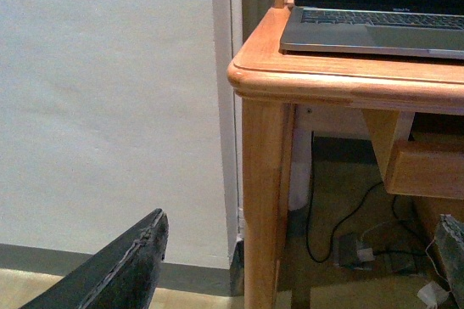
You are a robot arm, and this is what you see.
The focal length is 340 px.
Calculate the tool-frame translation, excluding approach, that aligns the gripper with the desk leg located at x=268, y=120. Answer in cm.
It's 1.1 cm to the left and 5.7 cm down in the gripper's frame.

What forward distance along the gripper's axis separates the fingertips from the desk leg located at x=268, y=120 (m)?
The desk leg located at x=268, y=120 is 0.199 m ahead.

